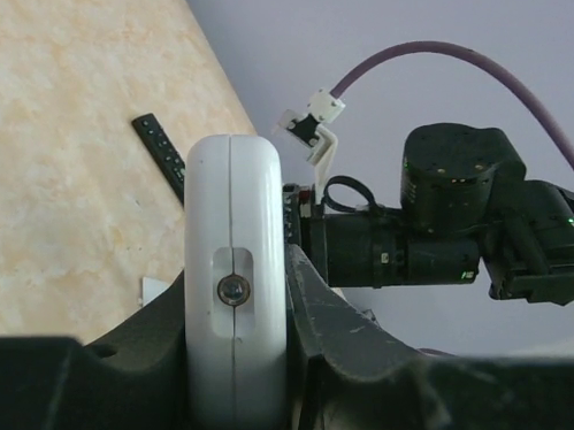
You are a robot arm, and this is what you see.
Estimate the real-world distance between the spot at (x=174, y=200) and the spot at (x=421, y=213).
About 320 mm.
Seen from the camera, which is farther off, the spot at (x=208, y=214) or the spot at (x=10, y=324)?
The spot at (x=10, y=324).
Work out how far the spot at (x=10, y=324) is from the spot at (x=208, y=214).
About 316 mm.
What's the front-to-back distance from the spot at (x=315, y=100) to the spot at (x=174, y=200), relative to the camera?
About 219 mm.
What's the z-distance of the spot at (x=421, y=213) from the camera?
About 327 mm.
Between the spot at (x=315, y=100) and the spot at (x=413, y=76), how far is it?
About 509 mm.
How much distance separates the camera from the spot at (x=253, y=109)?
About 904 mm.
